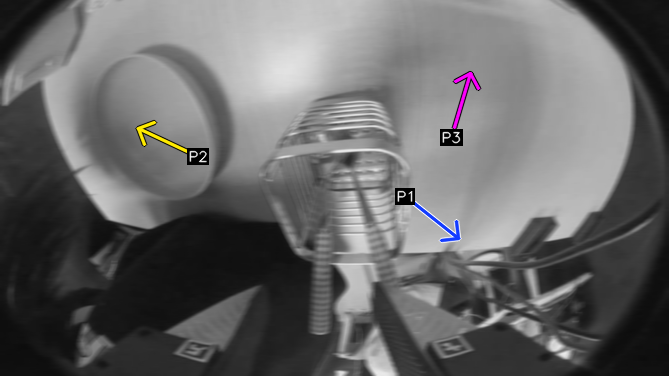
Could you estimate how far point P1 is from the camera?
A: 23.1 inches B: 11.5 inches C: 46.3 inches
B: 11.5 inches
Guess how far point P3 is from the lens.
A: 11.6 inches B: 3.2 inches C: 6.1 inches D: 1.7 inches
C: 6.1 inches
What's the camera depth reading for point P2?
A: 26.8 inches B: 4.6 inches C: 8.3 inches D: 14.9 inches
C: 8.3 inches
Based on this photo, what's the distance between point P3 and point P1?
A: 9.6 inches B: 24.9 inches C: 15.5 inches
A: 9.6 inches
